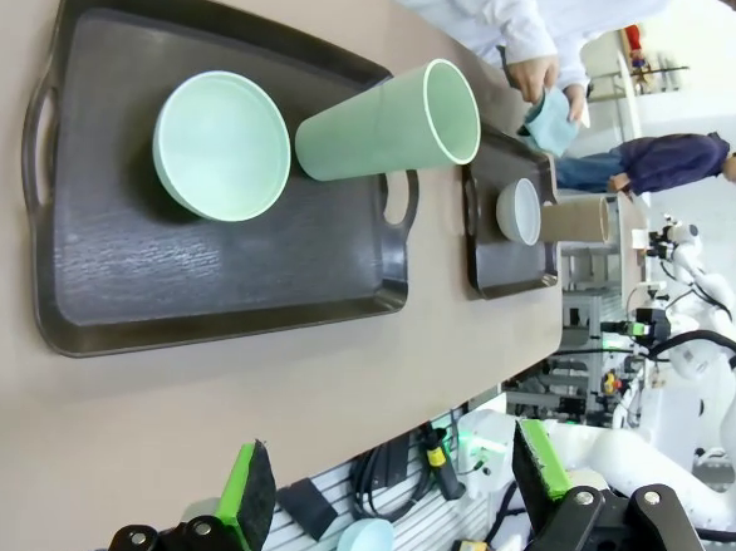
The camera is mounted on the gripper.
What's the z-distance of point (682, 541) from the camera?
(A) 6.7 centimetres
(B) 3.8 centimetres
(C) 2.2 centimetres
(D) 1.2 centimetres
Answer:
A
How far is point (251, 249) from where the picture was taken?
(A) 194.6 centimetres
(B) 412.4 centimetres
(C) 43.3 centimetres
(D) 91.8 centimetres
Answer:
C
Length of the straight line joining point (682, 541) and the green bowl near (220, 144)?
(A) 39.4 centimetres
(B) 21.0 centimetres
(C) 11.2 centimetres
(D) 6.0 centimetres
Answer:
A
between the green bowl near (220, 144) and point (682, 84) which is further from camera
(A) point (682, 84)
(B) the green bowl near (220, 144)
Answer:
A
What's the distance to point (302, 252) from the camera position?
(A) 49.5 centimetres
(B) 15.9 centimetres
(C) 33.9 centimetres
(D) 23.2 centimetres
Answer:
A
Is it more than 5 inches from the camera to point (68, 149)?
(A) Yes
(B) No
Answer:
A
